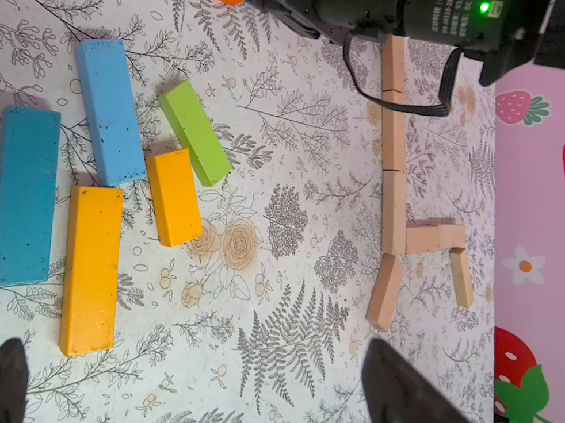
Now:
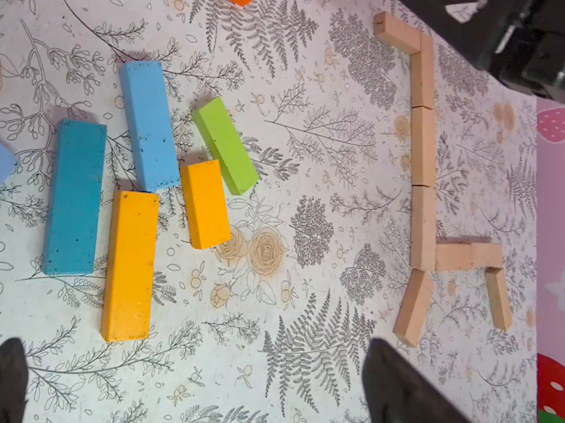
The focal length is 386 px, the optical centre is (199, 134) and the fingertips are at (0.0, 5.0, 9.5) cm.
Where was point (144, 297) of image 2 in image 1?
[108, 303]
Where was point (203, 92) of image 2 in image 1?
[171, 75]
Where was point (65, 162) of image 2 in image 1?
[12, 156]
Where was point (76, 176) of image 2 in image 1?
[25, 171]
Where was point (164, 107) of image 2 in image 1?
[126, 91]
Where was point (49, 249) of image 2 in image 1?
out of view
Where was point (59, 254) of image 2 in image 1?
[6, 261]
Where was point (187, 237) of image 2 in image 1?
[155, 234]
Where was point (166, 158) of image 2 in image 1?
[130, 148]
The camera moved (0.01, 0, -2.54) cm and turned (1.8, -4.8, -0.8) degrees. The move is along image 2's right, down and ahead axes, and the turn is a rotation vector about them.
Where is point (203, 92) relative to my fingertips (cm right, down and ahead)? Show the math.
In image 1: (171, 75)
Lens distortion: small
Without the rotation = (171, 75) rotated by (-1.8, 4.8, 0.8) degrees = (204, 87)
Disparity in y = 87 - 92 = -5 px, too small to triangulate
Estimated depth ≈ 31.2 cm
Right of the camera ≈ 0.4 cm
Down from the camera ≈ -3.1 cm
From the fingertips = (right, down, depth) - fingertips = (0.4, -3.1, 31.2) - (0.0, 5.0, 9.5) = (0.4, -8.1, 21.7) cm
Is that point where the fingertips would close? no
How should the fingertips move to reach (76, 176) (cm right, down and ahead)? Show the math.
In image 1: (25, 171)
Lens distortion: small
Without the rotation = (25, 171) rotated by (-1.8, 4.8, 0.8) degrees = (62, 180)
Disparity in x = 62 - 76 = -14 px
Pixels from centre = 62 - 199 = -137 px
Depth = (focal length × move right - pixels from centre × move ahead) / disparity = (386 × 0.01 - (-137) × (-2.54)) / (-14) = (3.86 - 347.98) / (-14) = -344.12 / (-14) = 24.6 cm
Right of the camera ≈ -7.8 cm
Down from the camera ≈ 2.5 cm
From the fingertips = (right, down, depth) - fingertips = (-7.8, 2.5, 24.6) - (0.0, 5.0, 9.5) = (-7.8, -2.5, 15.1) cm
Is that point where the fingertips would close? no
